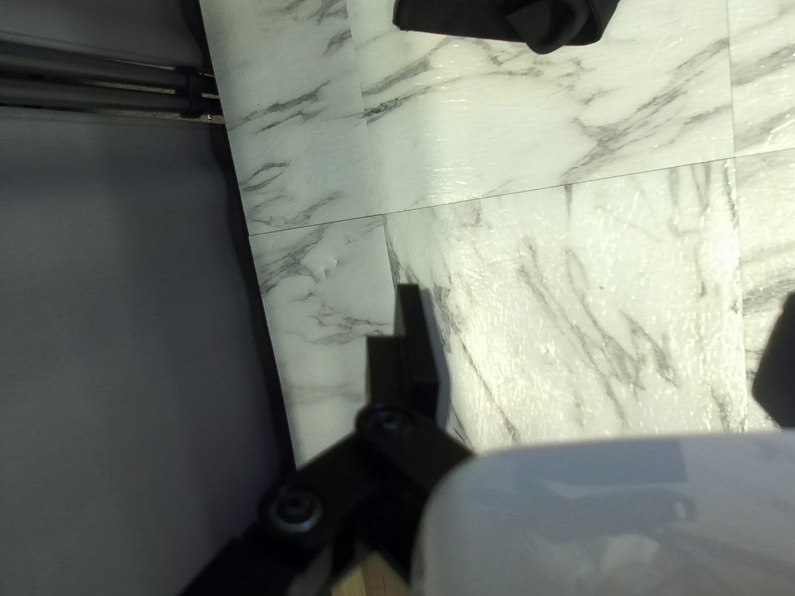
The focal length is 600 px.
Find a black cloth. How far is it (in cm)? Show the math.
Position in the image: (547, 24)
Endpoints: (398, 26), (605, 26)
Size in pixels = 605 - 398 = 207 px
Real size: about 17.8 cm
Depth = focal length * real size / size in pixels = 600 * 17.8 / 207 = 51.6 cm
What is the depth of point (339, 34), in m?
0.574
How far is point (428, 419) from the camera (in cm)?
10.5
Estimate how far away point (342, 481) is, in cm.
9.7
